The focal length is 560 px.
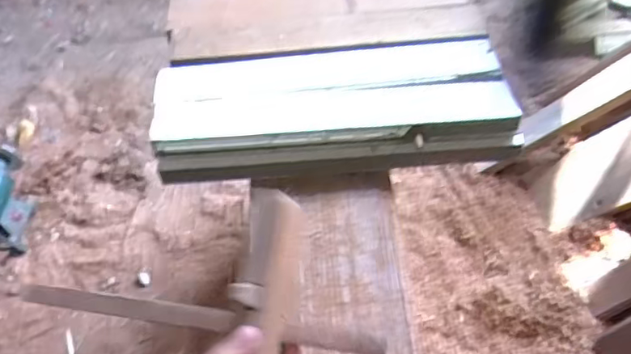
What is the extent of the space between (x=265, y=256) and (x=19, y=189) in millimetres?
1450

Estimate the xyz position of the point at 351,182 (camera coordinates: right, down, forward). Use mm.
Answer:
(52, 8, 811)

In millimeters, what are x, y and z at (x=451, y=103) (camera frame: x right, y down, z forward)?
(192, -104, 791)

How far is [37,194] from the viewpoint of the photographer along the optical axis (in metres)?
1.645

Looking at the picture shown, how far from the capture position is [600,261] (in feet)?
3.857

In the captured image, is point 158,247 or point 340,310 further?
point 158,247

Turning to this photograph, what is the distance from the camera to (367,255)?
71.5 centimetres

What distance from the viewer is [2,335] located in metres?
1.377

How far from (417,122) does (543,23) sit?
1351mm

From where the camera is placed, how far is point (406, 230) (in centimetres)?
147.8

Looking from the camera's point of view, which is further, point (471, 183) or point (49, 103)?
point (49, 103)

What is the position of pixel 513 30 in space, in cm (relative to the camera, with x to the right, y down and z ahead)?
(70.2, -52.1, 199.5)

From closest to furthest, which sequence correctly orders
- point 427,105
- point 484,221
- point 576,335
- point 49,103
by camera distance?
point 427,105 < point 576,335 < point 484,221 < point 49,103

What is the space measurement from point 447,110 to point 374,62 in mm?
160

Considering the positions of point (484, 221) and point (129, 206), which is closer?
point (484, 221)

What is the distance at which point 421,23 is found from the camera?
907 mm

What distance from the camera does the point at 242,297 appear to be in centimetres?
44.5

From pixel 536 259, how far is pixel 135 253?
102.9cm

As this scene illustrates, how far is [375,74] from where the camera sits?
85.9 centimetres

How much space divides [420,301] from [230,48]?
2.502ft

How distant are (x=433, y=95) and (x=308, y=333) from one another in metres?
0.447

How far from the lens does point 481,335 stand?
1205 millimetres

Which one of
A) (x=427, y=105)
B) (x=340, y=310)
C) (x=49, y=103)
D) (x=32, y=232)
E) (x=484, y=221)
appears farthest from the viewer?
(x=49, y=103)
